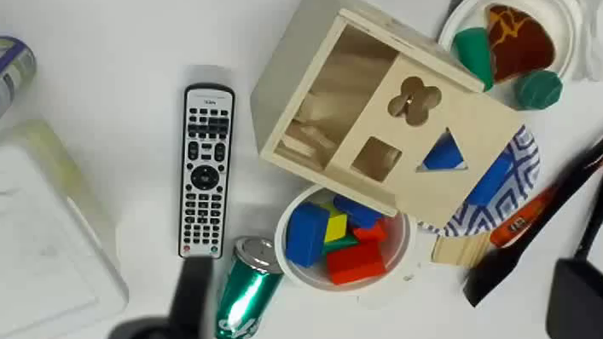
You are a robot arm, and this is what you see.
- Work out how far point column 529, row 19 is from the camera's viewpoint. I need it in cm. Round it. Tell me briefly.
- Roughly 66 centimetres.
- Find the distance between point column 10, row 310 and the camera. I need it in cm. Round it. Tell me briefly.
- Close to 54 centimetres.
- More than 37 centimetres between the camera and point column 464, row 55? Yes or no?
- Yes.
